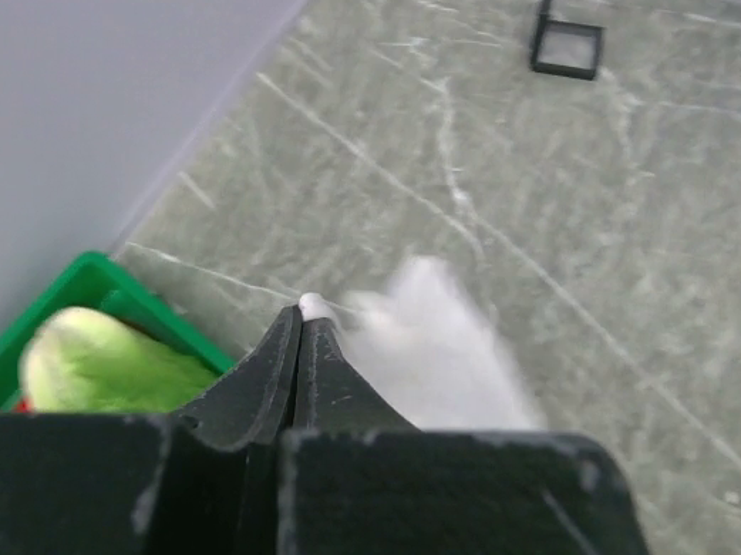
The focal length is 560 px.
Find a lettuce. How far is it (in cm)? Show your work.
Location: (103, 360)
Edge pixels: (20, 360), (198, 360)
Apparent size = 198 - 20 = 178 px
Real size ≈ 14.2 cm
Distance from the camera = focal length × real size / apparent size = 560 × 14.2 / 178 = 44.7 cm
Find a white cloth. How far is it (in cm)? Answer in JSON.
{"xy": [444, 355], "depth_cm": 49.1}
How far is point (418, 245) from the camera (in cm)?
53.5
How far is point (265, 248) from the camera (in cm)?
55.0
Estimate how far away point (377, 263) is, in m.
0.532
